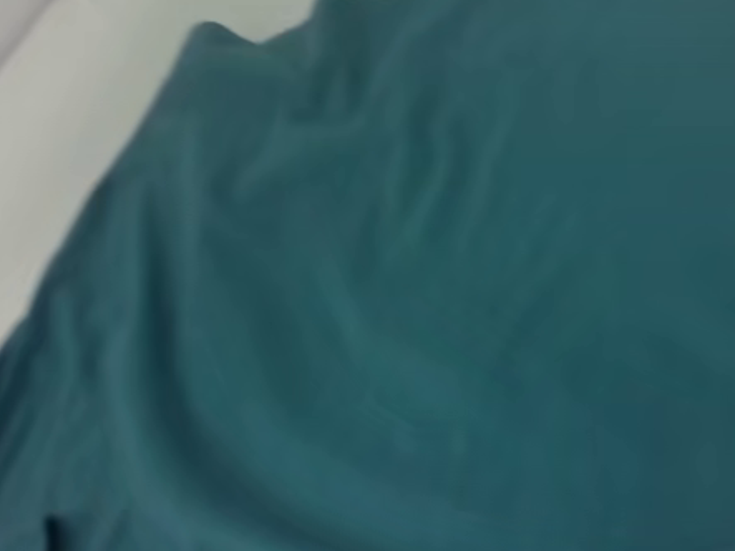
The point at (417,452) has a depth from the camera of 14 in.
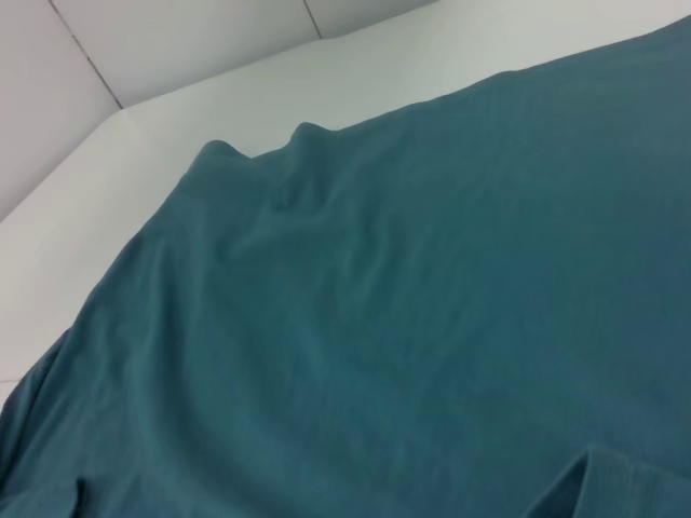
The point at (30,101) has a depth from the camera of 37 in.
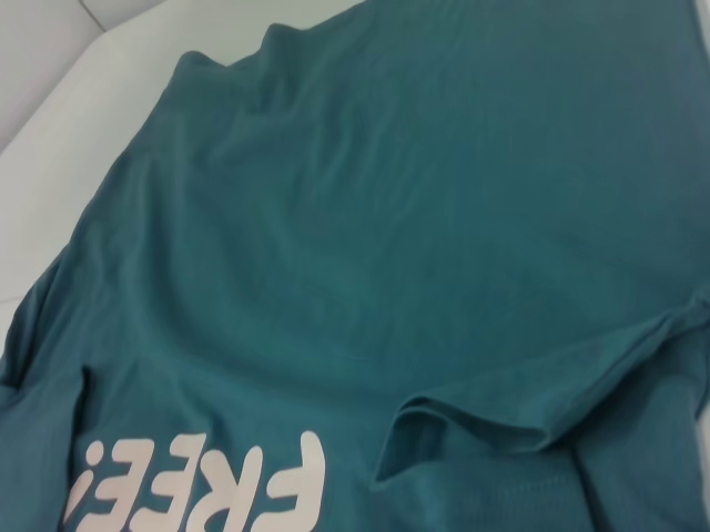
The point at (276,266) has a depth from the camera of 16 in.
